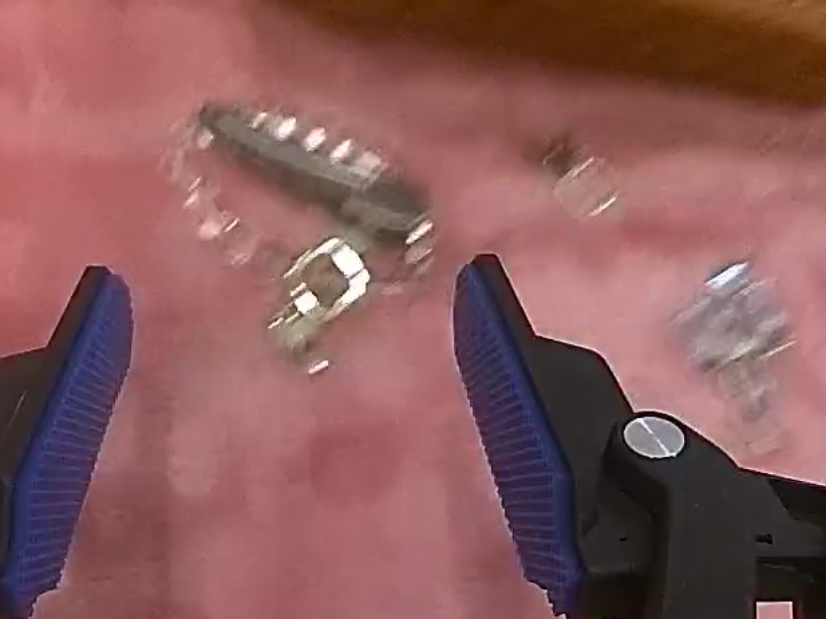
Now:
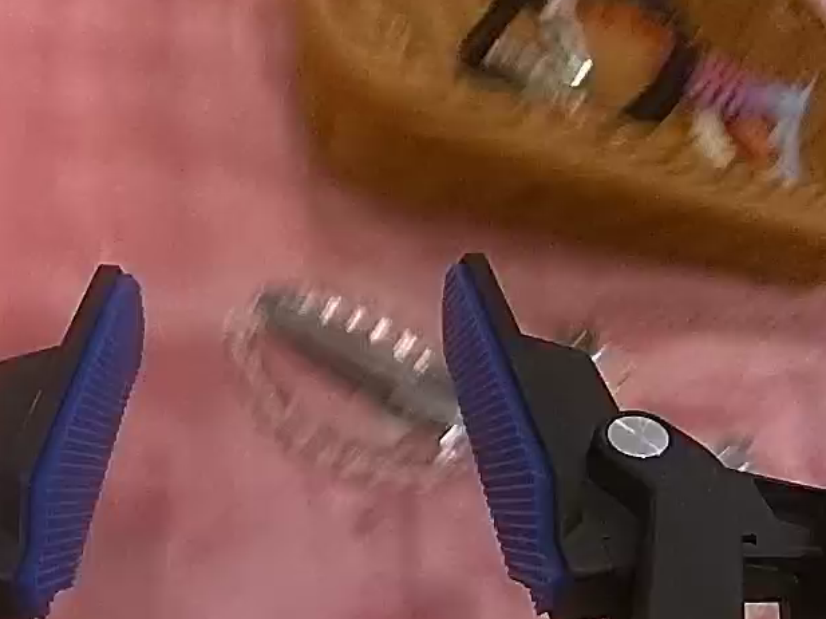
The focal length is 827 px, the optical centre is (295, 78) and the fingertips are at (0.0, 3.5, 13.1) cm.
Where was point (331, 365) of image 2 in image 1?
[278, 177]
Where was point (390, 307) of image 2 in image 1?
[345, 126]
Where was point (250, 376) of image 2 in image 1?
[190, 193]
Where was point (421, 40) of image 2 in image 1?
out of view
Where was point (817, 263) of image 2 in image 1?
[813, 79]
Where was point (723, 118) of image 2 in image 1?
out of view
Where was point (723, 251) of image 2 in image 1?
[711, 65]
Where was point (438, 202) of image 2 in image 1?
[392, 17]
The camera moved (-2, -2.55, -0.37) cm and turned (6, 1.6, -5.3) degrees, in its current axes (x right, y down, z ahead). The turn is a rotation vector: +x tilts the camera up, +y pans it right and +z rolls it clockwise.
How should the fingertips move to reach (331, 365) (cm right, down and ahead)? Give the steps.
In image 1: (278, 177)
Lens distortion: too large to triangulate
Estimated depth ≈ 18.5 cm
Right of the camera ≈ 0.8 cm
Down from the camera ≈ 6.7 cm
Offset = (right, down, depth) - fingertips = (0.8, 6.7, 18.5) - (0.0, 3.5, 13.1) = (0.8, 3.2, 5.4) cm
If I closed now, would that point be between the fingertips? no
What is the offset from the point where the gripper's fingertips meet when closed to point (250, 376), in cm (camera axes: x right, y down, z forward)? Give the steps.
In image 1: (190, 193)
Lens distortion: too large to triangulate
Estimated depth ≈ 17.6 cm
Right of the camera ≈ -1.0 cm
Down from the camera ≈ 6.6 cm
Offset = (right, down, depth) - fingertips = (-1.0, 6.6, 17.6) - (0.0, 3.5, 13.1) = (-1.0, 3.1, 4.5) cm
If I closed now, would that point be between the fingertips? no
